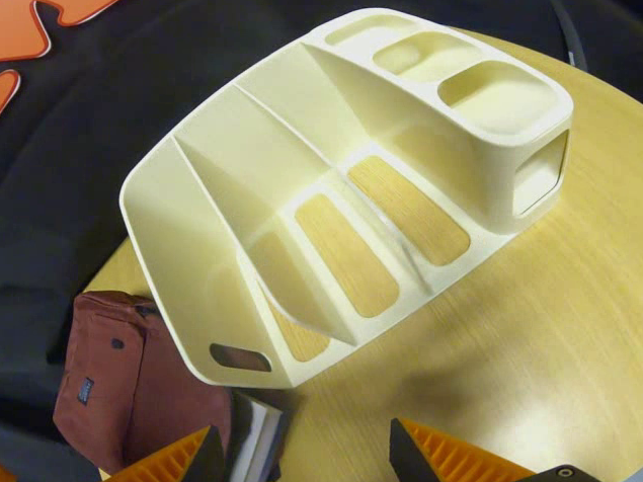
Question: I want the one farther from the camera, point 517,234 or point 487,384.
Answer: point 517,234

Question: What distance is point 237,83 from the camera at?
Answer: roughly 265 millimetres

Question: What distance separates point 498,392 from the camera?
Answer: roughly 207 millimetres

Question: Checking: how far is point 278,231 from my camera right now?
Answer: roughly 391 millimetres

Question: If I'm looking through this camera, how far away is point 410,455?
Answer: roughly 99 millimetres

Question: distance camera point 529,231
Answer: roughly 262 millimetres

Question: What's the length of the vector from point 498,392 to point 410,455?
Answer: roughly 157 millimetres

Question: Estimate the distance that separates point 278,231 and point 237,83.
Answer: roughly 203 millimetres

